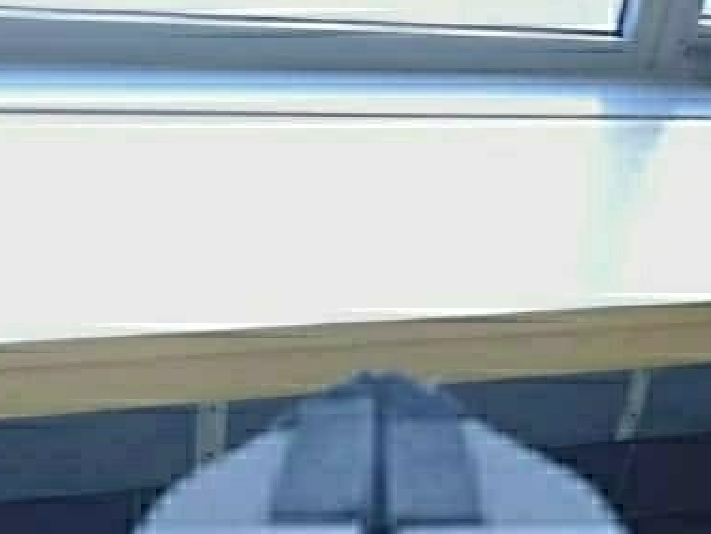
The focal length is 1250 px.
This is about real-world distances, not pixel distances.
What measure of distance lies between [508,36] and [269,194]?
605mm

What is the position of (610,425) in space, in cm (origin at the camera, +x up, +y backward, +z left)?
(-25.0, -194.0, -40.3)

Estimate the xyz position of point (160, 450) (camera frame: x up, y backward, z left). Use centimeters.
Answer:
(-24.5, -165.7, 26.0)

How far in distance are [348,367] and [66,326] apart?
0.255 meters

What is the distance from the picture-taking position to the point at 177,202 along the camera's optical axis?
51.94 inches

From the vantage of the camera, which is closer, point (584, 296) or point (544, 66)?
point (584, 296)

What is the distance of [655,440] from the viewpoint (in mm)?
1983

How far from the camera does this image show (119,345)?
1.083 m

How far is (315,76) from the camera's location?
5.565 ft

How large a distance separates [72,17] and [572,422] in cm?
93.9

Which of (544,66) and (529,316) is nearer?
(529,316)

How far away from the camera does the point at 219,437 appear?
1670 mm

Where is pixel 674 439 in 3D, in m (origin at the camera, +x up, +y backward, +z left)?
(-0.280, -1.998, -0.520)

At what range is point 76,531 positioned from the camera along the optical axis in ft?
5.428

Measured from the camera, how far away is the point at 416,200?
1387 mm

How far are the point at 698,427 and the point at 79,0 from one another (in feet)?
3.810

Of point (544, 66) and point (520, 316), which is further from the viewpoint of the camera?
point (544, 66)

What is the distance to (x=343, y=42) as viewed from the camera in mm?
1720

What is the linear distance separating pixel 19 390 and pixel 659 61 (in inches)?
47.74

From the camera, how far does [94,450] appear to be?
162.5 centimetres

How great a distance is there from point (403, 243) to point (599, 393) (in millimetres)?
724
